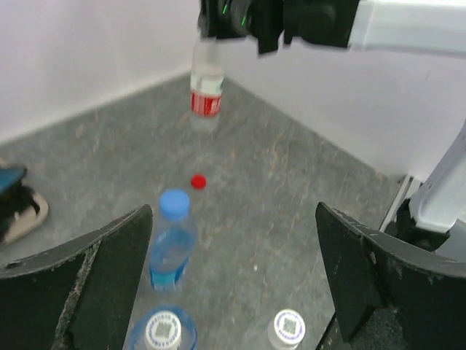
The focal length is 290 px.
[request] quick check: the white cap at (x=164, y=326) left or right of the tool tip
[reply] Left.
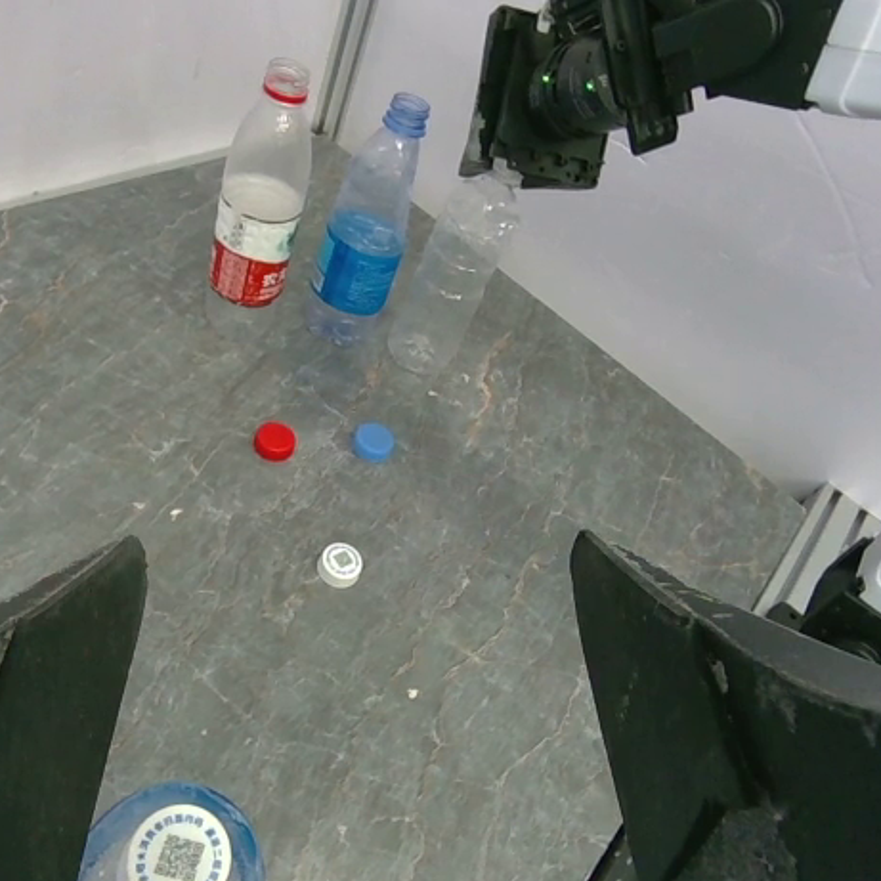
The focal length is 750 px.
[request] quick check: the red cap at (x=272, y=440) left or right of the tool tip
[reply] Left.
